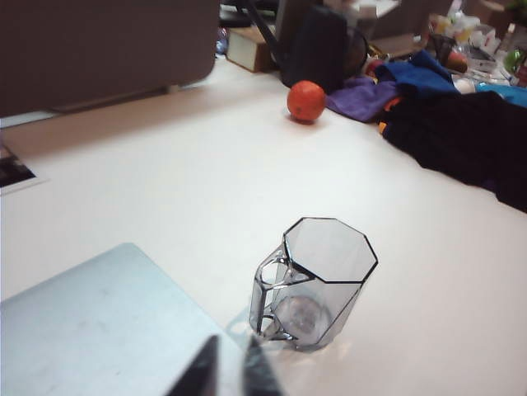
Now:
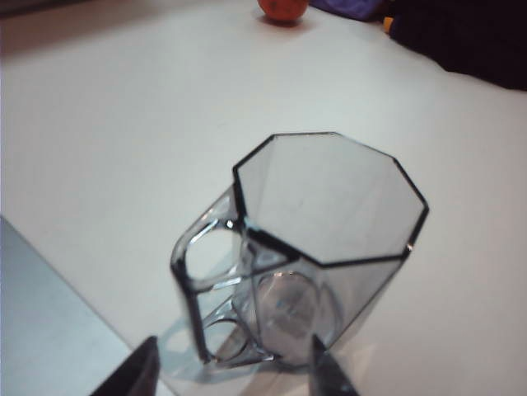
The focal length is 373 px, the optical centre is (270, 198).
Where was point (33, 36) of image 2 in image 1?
[130, 122]
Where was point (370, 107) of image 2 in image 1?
[363, 192]
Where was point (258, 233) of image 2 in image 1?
[296, 265]
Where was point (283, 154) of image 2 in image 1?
[307, 228]
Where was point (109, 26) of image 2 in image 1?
[181, 117]
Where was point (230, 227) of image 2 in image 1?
[282, 261]
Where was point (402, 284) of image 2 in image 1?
[371, 310]
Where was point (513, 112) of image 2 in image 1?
[467, 203]
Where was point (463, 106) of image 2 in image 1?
[430, 195]
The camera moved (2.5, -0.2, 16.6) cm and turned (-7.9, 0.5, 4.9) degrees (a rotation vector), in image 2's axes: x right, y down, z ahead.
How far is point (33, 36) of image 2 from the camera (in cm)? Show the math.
Same point in image 1: (130, 122)
Lens distortion: small
Corrected for the turn = (130, 122) rotated by (7.9, -0.5, -4.9) degrees = (113, 79)
Disparity in x = 113 − 33 = 80 px
Pixels from centre = 113 − 270 = -157 px
Depth = (focal length × move right − pixels from centre × move ahead) ÷ disparity = (373 × 2.5 − (-157) × 16.6) ÷ 80 = (932.5 − (-2606.2)) ÷ 80 = 3538.7 ÷ 80 = 44.2 cm
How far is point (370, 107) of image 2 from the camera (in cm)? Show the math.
Same point in image 1: (363, 192)
Lens distortion: small
Corrected for the turn = (363, 192) rotated by (7.9, -0.5, -4.9) degrees = (358, 132)
Disparity in y = 132 − 107 = 25 px
Pixels from centre = 132 − 198 = -66 px
Depth = (focal length × move down − pixels from centre × move ahead) ÷ disparity = (373 × (-0.2) − (-66) × 16.6) ÷ 25 = (-74.6 − (-1095.6)) ÷ 25 = 1021 ÷ 25 = 40.8 cm
